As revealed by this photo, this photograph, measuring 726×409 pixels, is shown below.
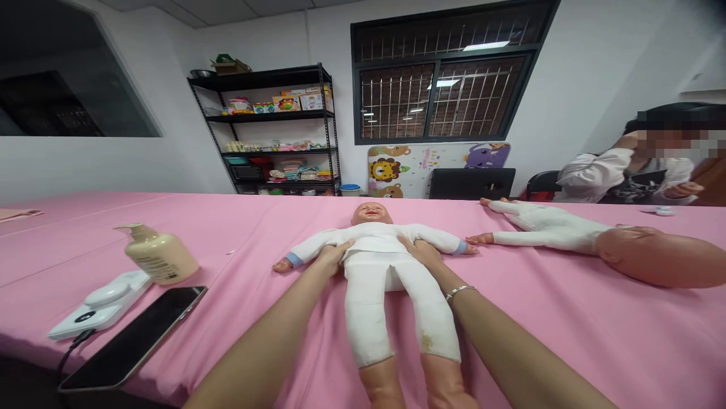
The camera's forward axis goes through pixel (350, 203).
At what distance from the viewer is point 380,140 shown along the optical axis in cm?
215.9

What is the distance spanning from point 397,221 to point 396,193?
6.113 ft

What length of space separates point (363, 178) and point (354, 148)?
49.3 centimetres

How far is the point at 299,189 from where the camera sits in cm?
243.4

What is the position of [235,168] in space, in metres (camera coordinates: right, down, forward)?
(-1.573, -0.637, 2.473)

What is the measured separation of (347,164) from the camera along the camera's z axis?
7.554 feet

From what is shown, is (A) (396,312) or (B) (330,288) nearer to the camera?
(A) (396,312)

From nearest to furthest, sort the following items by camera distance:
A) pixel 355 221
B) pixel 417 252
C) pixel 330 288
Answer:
pixel 330 288, pixel 417 252, pixel 355 221

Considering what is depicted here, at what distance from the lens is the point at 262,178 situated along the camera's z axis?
2469 mm

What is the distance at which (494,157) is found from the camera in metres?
2.240

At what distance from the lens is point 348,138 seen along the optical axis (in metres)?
2.161

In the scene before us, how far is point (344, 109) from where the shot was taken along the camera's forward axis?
202.7 cm

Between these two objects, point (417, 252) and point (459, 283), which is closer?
point (459, 283)

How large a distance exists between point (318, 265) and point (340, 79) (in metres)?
2.445

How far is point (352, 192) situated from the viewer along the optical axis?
7.168ft

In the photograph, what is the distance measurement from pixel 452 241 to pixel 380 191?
1.994 metres

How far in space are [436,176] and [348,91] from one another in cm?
166.0

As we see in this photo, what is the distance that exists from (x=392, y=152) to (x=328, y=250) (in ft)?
6.930

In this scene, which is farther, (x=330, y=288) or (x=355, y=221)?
(x=355, y=221)

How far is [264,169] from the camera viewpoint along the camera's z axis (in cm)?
243.6

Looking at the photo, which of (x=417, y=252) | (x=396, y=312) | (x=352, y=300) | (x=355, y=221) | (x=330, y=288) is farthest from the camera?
(x=355, y=221)

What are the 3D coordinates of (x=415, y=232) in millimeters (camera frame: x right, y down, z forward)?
(155, 90, 435)

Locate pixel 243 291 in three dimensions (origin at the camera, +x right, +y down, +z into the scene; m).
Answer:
(-0.206, 0.222, 0.347)
